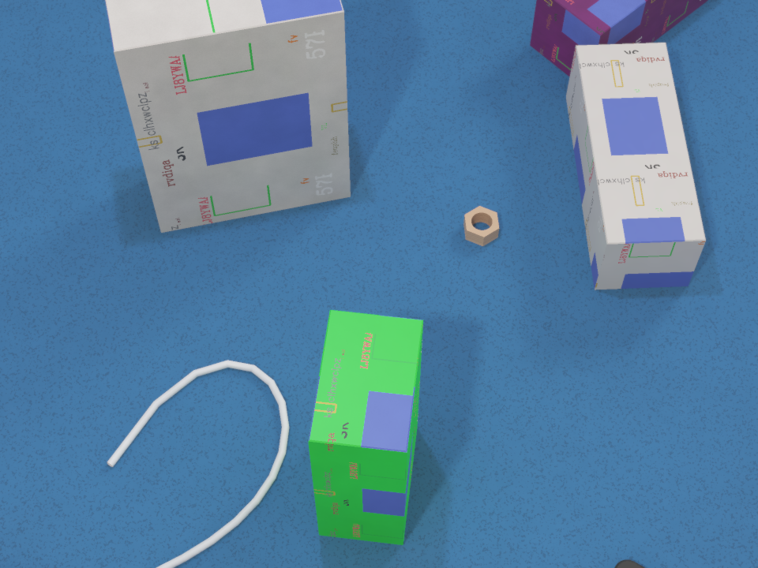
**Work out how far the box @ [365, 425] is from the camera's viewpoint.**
779 millimeters

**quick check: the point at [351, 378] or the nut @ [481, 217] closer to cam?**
The point at [351, 378]

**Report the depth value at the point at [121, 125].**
1096 millimeters

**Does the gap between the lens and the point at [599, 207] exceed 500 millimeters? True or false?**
True

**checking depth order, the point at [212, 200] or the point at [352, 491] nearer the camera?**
The point at [352, 491]

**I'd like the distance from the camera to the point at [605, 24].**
1057 millimeters

